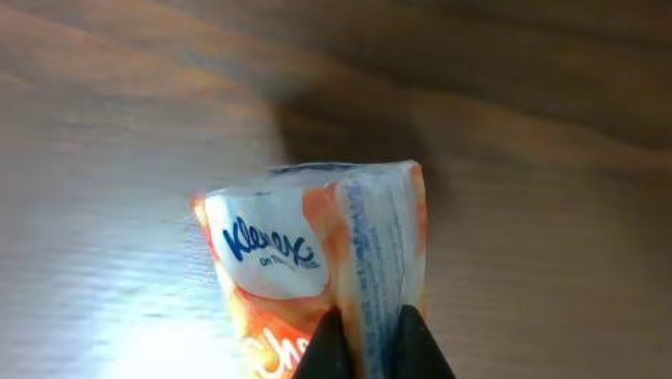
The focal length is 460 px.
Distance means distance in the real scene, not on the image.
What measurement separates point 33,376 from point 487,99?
184 millimetres

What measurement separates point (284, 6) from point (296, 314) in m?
0.10

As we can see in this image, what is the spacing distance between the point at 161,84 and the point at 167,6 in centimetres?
2.5

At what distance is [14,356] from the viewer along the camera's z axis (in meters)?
0.16

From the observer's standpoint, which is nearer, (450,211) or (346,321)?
(346,321)

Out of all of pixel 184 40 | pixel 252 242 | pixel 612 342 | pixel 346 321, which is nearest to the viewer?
pixel 346 321

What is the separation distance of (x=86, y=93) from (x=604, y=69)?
0.18 metres

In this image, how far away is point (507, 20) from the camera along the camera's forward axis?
0.514 ft

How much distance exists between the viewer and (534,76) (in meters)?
0.16

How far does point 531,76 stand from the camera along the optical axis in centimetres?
16.0

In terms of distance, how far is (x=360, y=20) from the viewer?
153 mm

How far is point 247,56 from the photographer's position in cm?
15.2

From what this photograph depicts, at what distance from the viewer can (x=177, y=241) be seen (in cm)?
16.0

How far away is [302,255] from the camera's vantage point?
97mm

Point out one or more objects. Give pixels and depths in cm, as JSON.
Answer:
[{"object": "small orange-and-white tissue pack", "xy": [284, 265], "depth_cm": 10.2}]

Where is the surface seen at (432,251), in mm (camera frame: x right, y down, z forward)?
(35, 23, 168)

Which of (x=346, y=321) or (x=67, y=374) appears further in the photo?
(x=67, y=374)

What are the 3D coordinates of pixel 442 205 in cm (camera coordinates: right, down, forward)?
(3.9, 0.6, 16.6)
